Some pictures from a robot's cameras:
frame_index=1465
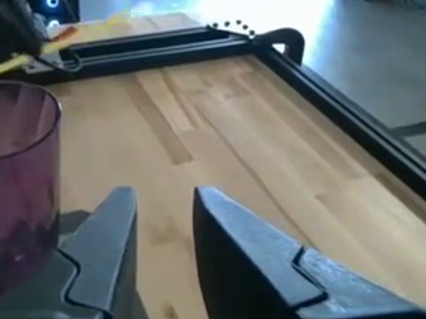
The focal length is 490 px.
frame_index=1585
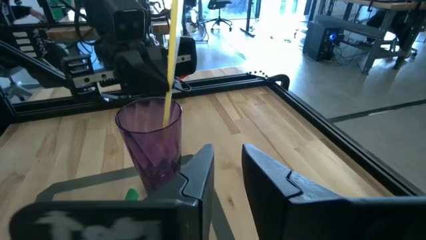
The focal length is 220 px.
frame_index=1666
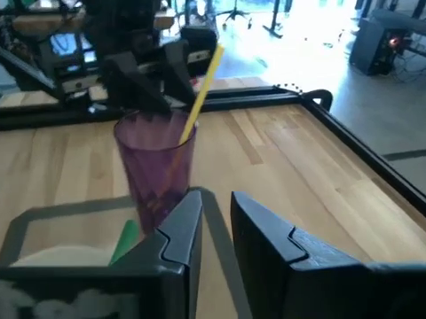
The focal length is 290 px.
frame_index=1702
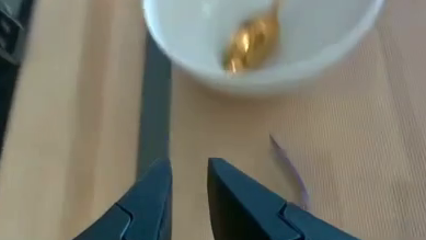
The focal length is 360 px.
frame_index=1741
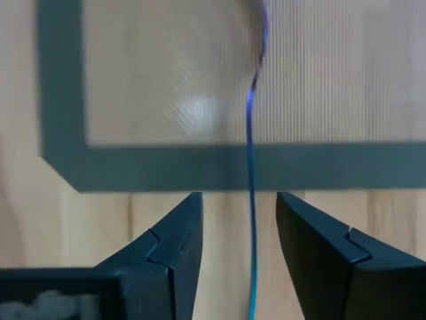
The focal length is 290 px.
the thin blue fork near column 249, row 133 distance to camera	0.153 meters
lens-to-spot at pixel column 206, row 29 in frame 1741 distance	0.151 meters
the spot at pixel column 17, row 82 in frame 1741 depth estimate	0.159 meters
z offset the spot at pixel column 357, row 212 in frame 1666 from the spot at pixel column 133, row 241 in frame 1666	0.167 meters
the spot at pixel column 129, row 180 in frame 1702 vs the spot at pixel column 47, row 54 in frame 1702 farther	the spot at pixel column 47, row 54 in frame 1702
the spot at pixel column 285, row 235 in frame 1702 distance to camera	0.065 meters
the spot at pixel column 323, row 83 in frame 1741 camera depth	0.149 meters
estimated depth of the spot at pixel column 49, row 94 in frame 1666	0.541 meters
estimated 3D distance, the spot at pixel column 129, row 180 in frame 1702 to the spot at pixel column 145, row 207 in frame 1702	0.207 meters
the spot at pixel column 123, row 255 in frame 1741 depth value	0.062 meters
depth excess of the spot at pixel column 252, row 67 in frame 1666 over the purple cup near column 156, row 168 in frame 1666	2.794 meters
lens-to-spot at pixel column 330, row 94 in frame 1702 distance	0.272 meters
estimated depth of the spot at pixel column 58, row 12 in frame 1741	0.156 meters
